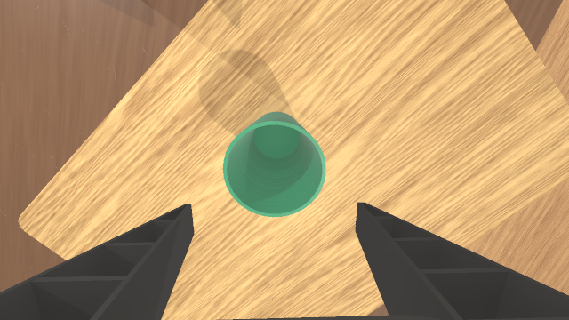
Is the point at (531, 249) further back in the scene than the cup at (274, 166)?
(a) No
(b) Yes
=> b
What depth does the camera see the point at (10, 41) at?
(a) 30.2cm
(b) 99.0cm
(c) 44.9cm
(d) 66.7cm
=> a
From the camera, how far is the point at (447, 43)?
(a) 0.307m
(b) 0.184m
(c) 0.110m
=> a
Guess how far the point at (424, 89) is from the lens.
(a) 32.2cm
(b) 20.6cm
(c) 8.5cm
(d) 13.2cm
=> a
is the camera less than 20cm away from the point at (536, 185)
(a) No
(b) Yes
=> a
